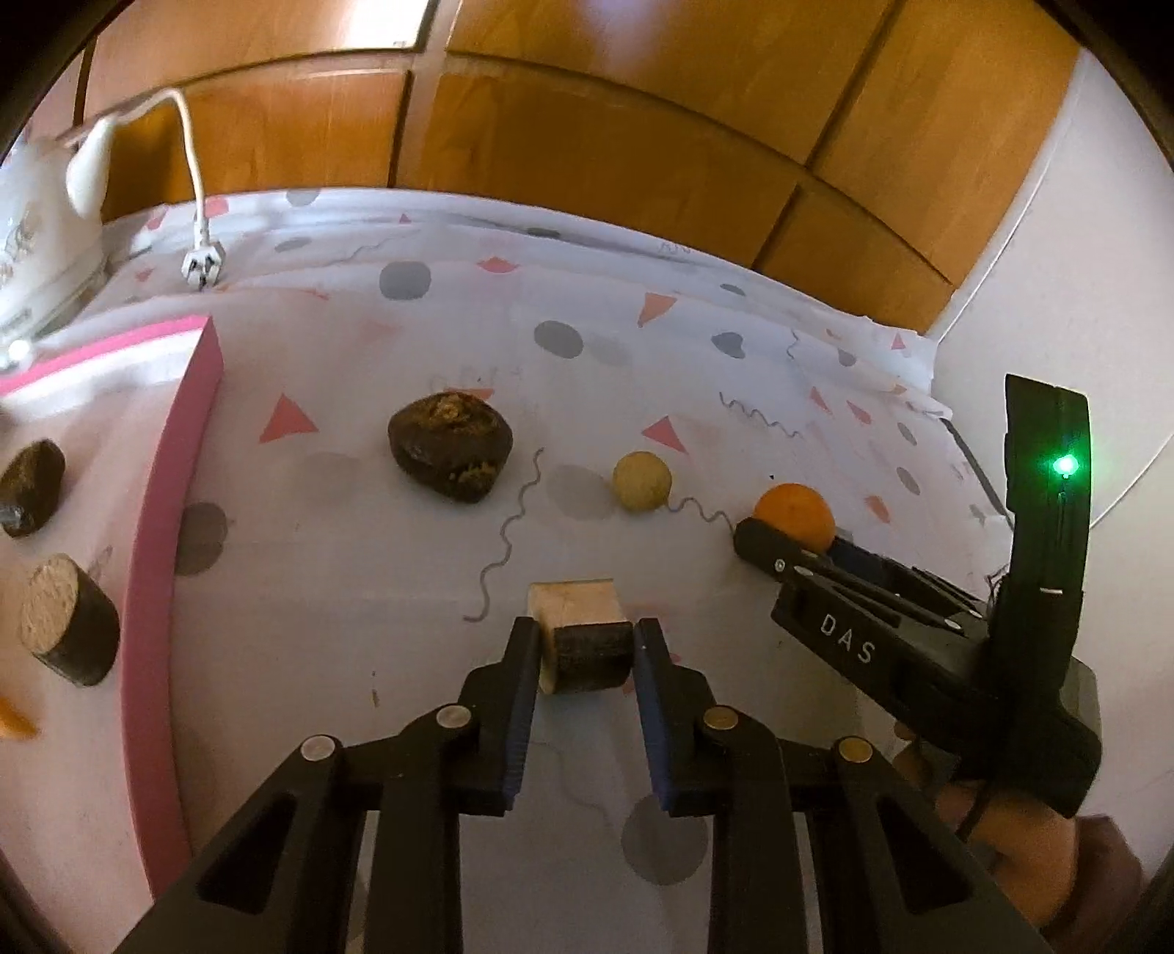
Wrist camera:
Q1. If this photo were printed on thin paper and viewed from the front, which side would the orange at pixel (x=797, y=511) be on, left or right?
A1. right

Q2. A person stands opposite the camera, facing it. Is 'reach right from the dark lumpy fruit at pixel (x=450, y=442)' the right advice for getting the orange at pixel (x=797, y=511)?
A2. no

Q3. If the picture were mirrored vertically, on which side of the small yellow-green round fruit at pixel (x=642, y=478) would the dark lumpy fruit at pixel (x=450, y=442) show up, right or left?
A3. left

